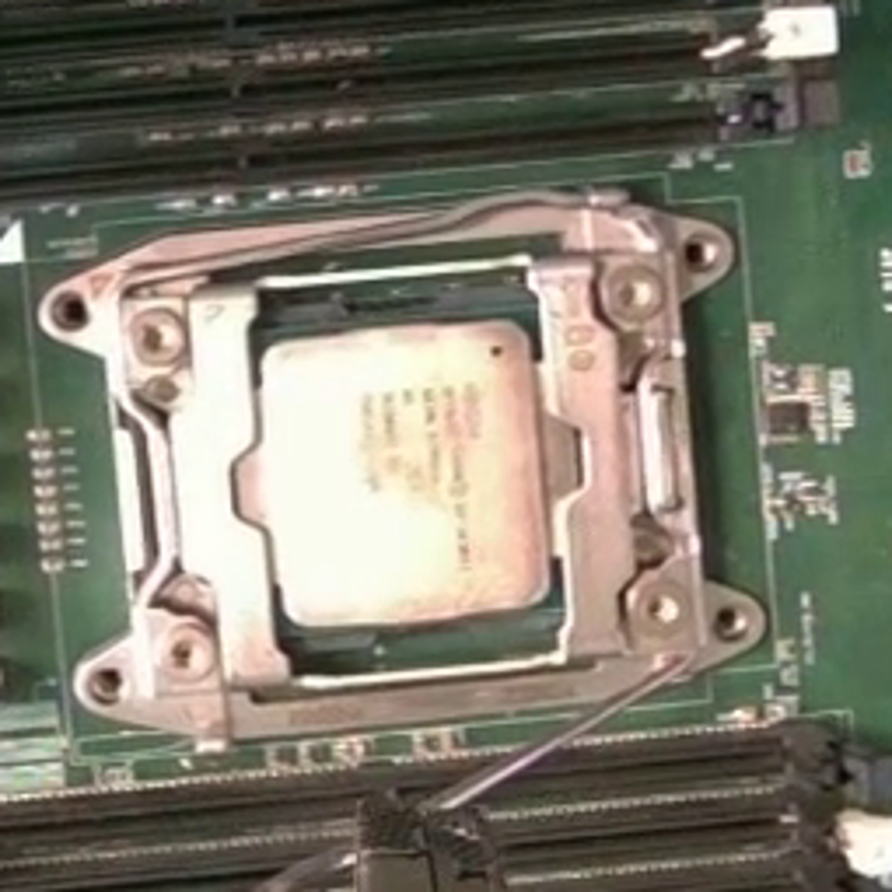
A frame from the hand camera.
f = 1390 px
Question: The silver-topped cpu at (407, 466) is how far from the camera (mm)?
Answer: ~199 mm

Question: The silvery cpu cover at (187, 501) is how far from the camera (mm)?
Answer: ~200 mm

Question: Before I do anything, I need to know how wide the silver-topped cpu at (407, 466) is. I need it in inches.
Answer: ~1.7 in

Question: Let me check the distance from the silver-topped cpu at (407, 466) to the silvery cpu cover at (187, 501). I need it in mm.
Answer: ~32 mm

